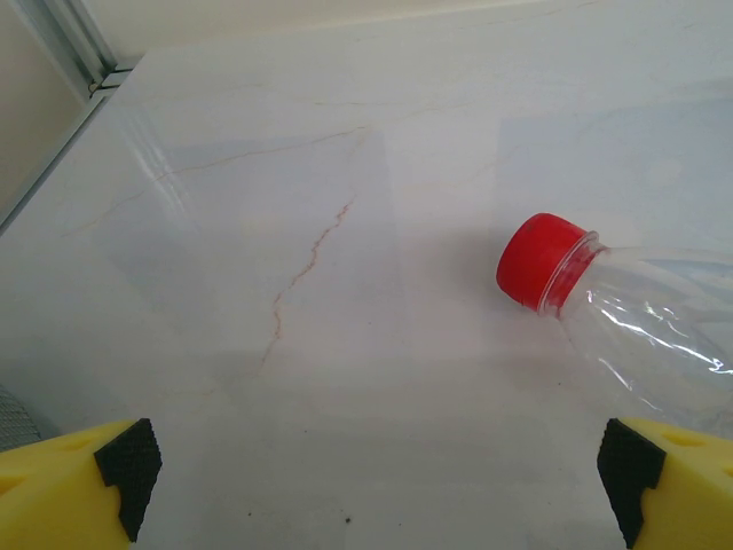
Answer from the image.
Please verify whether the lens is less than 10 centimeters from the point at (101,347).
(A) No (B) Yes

(A) No

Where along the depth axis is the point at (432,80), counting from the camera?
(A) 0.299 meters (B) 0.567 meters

(A) 0.299 meters

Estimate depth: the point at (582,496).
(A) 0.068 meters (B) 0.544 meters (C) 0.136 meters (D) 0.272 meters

(C) 0.136 meters

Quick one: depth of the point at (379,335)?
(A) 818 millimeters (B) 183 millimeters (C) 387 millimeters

(B) 183 millimeters

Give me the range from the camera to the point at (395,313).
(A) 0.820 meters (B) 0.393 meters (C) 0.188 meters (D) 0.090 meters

(C) 0.188 meters

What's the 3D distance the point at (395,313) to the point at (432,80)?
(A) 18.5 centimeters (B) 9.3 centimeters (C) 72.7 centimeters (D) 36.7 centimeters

(A) 18.5 centimeters

